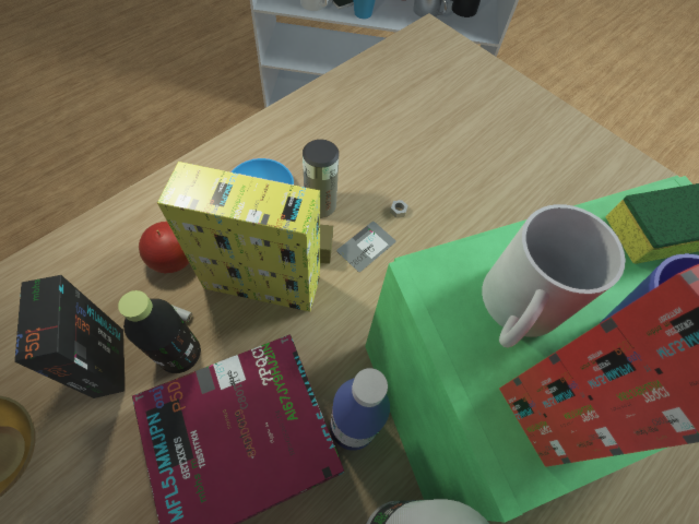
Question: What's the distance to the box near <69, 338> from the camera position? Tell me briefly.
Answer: Looks like 469 millimeters.

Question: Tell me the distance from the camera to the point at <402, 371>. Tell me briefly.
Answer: 481 millimeters, roughly.

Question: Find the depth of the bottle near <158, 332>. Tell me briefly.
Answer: 498 millimeters or so.

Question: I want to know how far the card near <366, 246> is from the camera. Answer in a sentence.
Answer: It's about 721 millimeters away.

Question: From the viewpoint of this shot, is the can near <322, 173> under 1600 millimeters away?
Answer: Yep

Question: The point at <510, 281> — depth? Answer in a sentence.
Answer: I'd say 353 millimeters.

